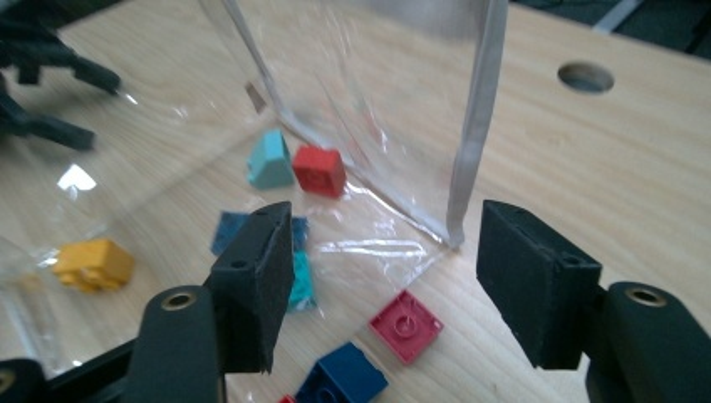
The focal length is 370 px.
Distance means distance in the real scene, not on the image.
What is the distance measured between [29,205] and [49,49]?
14.8 centimetres

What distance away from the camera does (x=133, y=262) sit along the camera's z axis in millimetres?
259

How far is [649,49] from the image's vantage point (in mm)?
360

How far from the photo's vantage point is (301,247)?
24.6 centimetres

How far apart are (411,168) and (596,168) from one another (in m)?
0.159

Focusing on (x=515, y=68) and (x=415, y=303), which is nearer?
(x=415, y=303)

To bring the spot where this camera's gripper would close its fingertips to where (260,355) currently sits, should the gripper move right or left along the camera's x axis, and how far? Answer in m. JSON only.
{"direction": "left", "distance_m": 0.028}

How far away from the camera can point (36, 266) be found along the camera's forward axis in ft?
0.869

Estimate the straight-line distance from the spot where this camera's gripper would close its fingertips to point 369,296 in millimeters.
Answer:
134

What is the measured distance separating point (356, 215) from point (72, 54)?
12.56 inches

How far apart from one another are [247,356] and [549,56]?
404 millimetres

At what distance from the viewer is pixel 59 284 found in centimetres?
25.5

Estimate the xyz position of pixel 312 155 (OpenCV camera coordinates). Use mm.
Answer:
(-30, -33, 263)

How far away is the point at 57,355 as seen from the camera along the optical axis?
226 millimetres

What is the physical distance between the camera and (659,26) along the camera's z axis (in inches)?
56.66

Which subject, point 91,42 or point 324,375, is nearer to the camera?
point 324,375

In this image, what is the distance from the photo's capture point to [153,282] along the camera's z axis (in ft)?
0.819

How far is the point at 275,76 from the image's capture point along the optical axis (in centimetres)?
28.8

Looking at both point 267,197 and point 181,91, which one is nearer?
point 267,197

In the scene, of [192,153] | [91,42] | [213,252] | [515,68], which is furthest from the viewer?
[91,42]

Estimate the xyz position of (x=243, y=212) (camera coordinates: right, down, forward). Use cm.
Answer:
(-8.5, 0.8, 27.9)

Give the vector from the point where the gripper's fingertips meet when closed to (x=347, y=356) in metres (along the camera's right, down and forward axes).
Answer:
(-0.013, 0.078, 0.085)

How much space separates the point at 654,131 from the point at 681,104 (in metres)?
0.047

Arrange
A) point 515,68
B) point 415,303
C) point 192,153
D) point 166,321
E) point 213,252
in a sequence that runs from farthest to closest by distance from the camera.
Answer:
point 515,68 > point 192,153 > point 213,252 > point 415,303 > point 166,321

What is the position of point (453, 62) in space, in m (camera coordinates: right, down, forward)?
(0.038, -0.053, 0.140)

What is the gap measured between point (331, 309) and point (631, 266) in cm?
19.6

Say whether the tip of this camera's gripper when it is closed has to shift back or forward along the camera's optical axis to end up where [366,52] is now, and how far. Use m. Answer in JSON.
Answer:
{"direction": "forward", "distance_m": 0.065}
